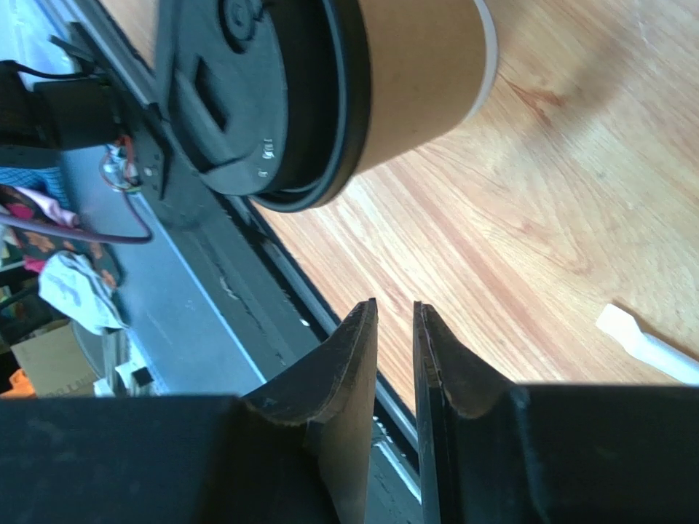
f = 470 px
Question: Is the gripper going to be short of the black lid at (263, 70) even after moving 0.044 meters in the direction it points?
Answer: no

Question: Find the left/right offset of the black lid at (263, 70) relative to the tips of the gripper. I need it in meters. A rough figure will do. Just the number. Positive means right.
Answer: -0.03

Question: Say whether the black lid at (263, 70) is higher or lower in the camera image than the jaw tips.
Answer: higher

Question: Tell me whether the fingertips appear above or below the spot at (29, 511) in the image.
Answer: above

